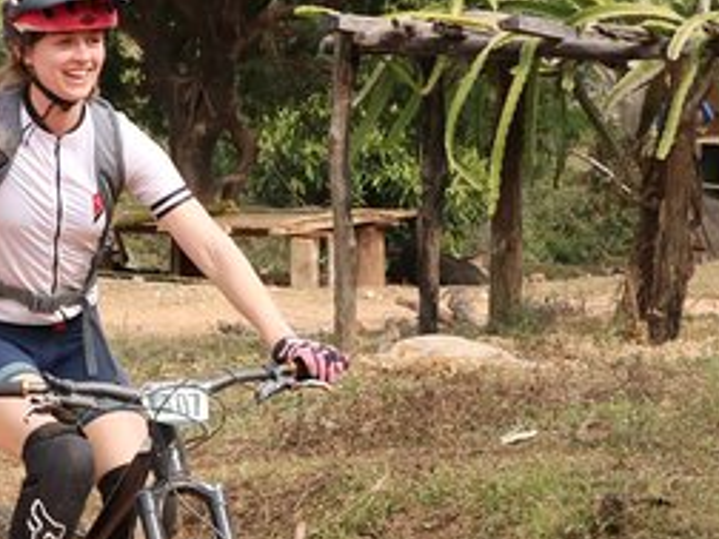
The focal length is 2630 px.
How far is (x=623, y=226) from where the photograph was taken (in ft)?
78.5

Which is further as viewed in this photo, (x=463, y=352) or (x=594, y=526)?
(x=463, y=352)

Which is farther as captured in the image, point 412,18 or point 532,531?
point 412,18

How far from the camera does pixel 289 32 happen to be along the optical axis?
2305 centimetres

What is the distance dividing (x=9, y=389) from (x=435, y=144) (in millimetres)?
9123

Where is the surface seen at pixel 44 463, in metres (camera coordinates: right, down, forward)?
(-0.61, 0.38, 5.08)

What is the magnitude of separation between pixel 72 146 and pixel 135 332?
10.3 meters

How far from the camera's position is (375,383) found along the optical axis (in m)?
10.8

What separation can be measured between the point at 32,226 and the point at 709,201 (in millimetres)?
18504

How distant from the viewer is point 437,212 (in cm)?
1387

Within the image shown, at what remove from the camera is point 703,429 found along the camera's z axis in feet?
30.7

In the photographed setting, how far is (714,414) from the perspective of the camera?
9.59 meters

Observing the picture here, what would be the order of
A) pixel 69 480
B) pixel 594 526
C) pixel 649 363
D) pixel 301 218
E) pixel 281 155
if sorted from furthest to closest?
1. pixel 281 155
2. pixel 301 218
3. pixel 649 363
4. pixel 594 526
5. pixel 69 480

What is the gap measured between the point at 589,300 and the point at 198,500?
40.7 ft

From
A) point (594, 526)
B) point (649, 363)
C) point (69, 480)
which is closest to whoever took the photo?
point (69, 480)

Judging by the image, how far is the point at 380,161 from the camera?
23730 millimetres

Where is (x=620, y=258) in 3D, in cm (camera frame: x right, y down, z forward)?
(236, -10, 2379)

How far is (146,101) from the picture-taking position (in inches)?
960

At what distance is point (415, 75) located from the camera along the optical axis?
535 inches

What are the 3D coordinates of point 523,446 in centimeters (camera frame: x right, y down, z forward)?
(59, 64, 946)

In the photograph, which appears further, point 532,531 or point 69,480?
point 532,531

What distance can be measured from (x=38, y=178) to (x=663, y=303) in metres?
8.18

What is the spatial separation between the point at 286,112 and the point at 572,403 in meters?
15.3
